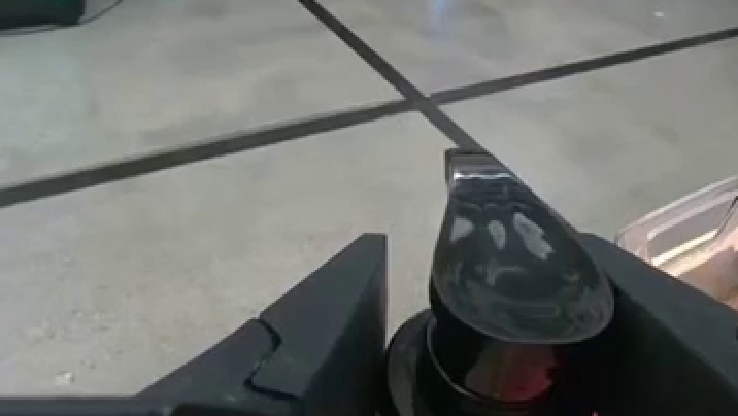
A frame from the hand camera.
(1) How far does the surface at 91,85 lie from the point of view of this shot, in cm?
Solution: 207
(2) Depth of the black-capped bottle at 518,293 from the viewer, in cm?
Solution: 8
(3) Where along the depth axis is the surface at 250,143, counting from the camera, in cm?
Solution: 191
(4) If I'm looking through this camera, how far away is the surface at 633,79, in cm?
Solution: 246
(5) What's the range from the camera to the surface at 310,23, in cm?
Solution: 253
